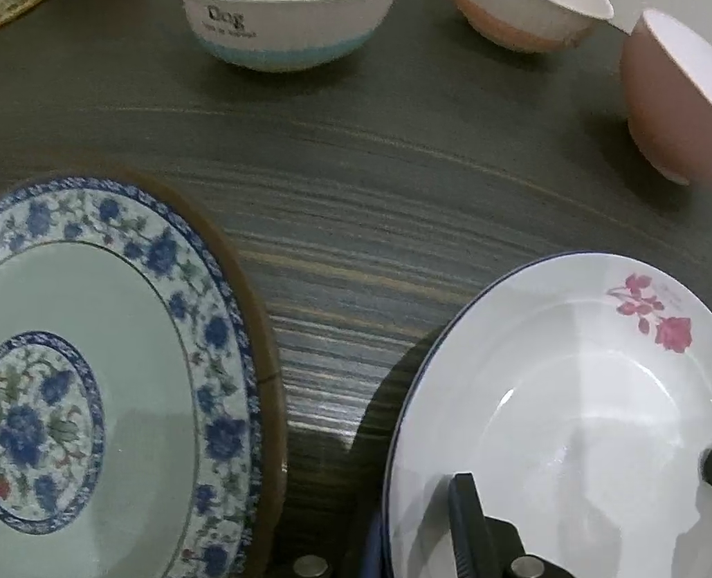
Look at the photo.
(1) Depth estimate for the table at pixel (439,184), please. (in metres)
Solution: Approximately 0.141 metres
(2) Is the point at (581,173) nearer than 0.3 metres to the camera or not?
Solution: Yes
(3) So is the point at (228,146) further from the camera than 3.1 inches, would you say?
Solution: Yes
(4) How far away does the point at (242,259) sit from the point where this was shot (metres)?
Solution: Approximately 0.124 metres
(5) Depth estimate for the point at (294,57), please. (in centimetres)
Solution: Approximately 14.6 centimetres
